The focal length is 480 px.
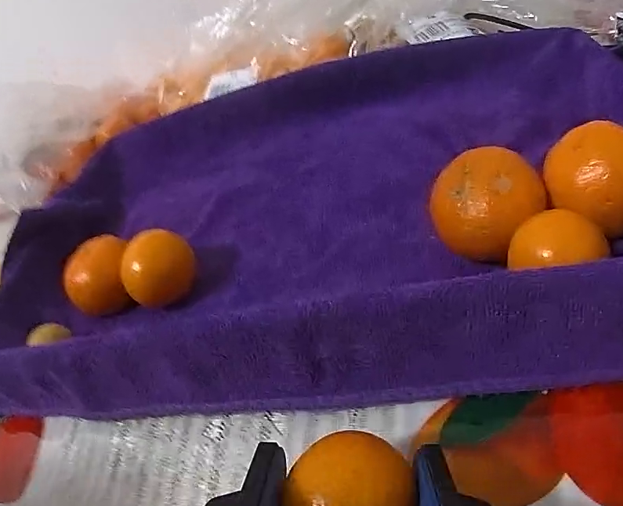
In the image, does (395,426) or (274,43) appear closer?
(395,426)

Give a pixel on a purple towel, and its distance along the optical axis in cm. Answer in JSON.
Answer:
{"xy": [339, 242], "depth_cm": 20.1}

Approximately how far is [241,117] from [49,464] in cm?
23.4

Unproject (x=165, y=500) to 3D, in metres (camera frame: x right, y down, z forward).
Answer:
(-0.051, 0.081, 0.141)

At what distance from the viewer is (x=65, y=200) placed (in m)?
0.278

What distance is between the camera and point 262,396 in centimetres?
14.8

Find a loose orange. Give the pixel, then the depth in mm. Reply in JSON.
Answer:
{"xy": [347, 496], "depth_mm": 94}

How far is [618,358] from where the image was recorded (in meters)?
0.113

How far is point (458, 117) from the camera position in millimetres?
248

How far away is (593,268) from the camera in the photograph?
0.354 ft

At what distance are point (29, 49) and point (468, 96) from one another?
18.89 inches

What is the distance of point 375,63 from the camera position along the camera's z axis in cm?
28.0

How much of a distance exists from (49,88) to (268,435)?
357mm

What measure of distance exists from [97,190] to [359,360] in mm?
245

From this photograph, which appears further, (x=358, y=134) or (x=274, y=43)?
(x=274, y=43)

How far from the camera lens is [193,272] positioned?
0.206m

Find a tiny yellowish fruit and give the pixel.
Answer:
(48, 333)

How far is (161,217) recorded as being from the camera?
0.278 m

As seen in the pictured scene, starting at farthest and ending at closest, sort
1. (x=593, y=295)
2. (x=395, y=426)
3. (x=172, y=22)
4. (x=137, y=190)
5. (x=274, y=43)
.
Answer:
(x=172, y=22)
(x=274, y=43)
(x=137, y=190)
(x=395, y=426)
(x=593, y=295)

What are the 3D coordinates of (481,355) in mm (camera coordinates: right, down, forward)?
(46, 27, 123)
